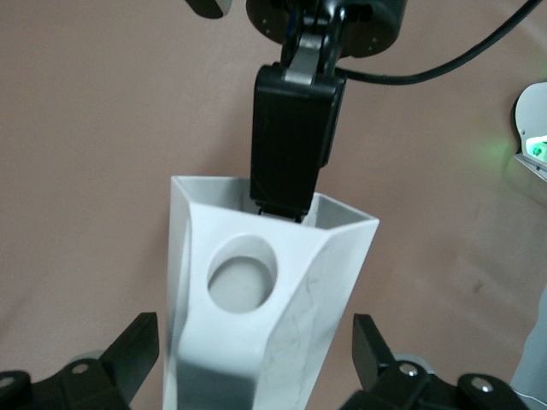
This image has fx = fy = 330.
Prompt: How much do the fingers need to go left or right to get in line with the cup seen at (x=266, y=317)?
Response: 0.6 centimeters to the right

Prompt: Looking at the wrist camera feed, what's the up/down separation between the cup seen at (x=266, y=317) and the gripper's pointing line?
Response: 2.2 centimeters up

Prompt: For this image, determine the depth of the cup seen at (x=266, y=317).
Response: approx. 13.2 centimeters

